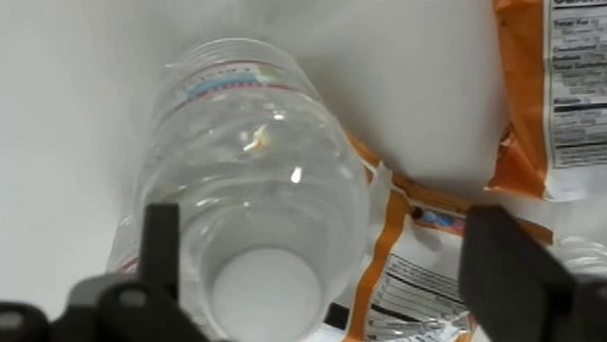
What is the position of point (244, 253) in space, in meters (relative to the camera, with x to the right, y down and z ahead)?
(-0.013, 0.018, 0.167)

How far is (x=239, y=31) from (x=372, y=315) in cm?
13.6

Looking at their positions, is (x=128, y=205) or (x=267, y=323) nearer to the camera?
(x=267, y=323)

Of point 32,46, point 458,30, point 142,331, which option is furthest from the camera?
point 458,30

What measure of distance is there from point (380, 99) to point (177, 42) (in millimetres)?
94

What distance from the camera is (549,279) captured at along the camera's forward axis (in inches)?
5.46

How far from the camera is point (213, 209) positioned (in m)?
0.176

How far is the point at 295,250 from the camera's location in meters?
0.169

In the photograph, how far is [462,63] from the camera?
356mm

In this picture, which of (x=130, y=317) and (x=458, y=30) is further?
(x=458, y=30)

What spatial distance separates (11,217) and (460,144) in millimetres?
211

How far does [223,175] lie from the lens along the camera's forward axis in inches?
7.20

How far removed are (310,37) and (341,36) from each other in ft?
0.044

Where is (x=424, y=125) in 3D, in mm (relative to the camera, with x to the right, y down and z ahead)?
(53, -21, 363)

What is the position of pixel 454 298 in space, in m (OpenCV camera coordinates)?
(0.064, 0.055, 0.353)

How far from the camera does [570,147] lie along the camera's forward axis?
347mm

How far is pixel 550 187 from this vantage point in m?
0.352

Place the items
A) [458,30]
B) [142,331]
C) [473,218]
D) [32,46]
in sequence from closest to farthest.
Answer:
[142,331]
[473,218]
[32,46]
[458,30]

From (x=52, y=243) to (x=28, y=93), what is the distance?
2.88 inches

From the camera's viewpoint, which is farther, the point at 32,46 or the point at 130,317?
the point at 32,46

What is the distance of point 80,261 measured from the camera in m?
0.362

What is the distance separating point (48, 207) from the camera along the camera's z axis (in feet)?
1.151

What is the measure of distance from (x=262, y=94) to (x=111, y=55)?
0.152 m
